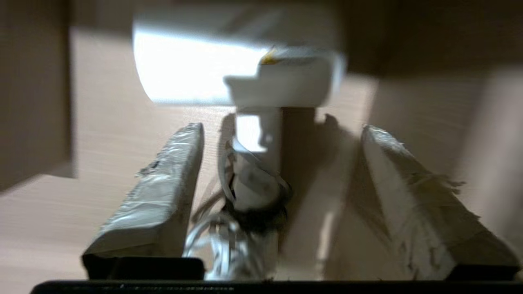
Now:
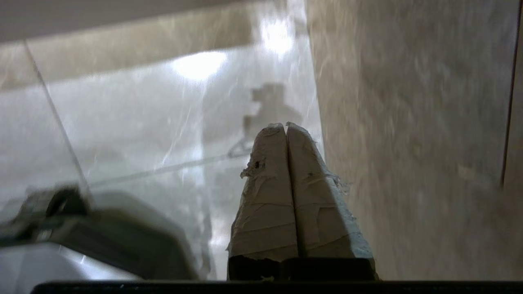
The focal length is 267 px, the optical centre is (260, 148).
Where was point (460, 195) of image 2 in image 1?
out of view
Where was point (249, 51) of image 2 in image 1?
hidden
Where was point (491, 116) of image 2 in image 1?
out of view
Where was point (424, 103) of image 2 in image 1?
out of view
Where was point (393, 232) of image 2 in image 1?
out of view
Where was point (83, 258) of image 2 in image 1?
out of view
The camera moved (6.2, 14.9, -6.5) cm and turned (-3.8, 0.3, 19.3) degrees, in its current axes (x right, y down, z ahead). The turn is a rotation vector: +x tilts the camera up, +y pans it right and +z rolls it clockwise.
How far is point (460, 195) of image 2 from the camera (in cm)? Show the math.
Match in image 1: out of view, so can't triangulate
Depth ≈ 25.7 cm
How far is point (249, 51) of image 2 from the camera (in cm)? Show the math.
Match in image 1: hidden, so can't triangulate
Depth ≈ 57.7 cm
